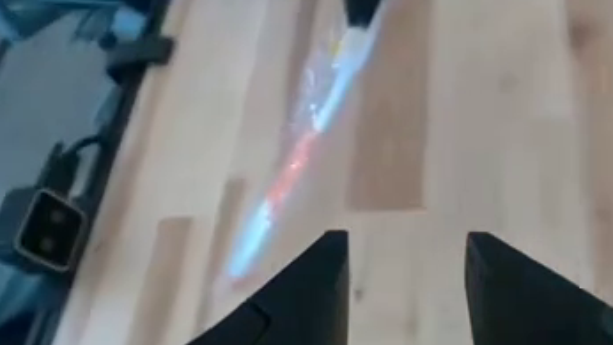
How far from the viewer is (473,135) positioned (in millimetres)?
340

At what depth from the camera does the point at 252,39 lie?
1.478ft

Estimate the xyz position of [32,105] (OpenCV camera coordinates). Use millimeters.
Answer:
(-876, -218, 1914)

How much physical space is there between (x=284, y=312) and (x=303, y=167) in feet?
0.988

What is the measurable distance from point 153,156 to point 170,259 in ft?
0.285

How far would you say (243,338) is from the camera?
0.067m

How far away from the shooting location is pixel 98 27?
1306 millimetres

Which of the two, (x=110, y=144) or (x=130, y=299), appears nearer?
(x=130, y=299)

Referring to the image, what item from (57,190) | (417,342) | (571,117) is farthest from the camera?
(57,190)

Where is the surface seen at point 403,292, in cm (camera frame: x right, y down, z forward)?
(5.2, 6.5, 30.9)

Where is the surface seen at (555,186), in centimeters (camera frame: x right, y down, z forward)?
(13.7, 0.8, 30.6)

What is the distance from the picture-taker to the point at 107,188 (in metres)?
0.428

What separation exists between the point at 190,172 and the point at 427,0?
0.682 feet

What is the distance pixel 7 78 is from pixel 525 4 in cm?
203.7

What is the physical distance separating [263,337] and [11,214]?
0.351 metres

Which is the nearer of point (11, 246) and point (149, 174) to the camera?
point (11, 246)

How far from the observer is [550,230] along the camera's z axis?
0.969 feet

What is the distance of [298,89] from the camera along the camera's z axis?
40.8 cm

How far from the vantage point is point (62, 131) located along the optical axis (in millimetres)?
1789

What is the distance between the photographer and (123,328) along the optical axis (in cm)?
36.3

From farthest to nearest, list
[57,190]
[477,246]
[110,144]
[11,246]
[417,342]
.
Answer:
[110,144]
[57,190]
[11,246]
[417,342]
[477,246]

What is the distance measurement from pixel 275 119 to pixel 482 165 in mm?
148

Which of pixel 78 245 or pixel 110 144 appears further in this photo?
pixel 110 144
